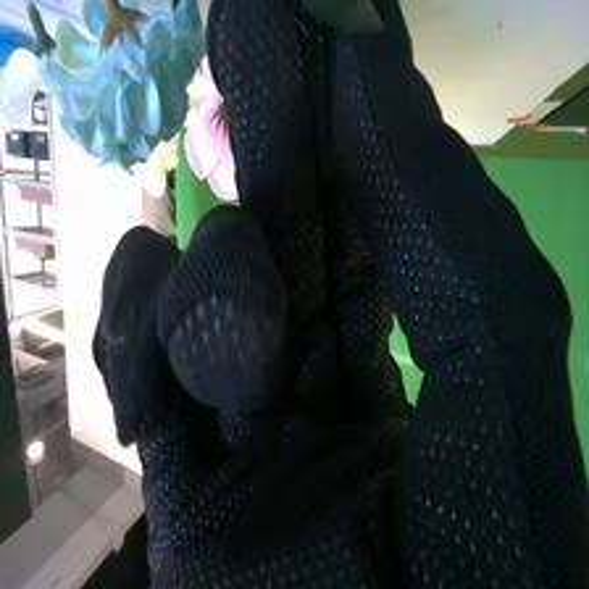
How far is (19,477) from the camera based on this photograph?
23.27 inches

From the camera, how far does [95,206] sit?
87.21 inches

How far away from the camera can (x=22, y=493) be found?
59.8 centimetres

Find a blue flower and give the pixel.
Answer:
(130,103)
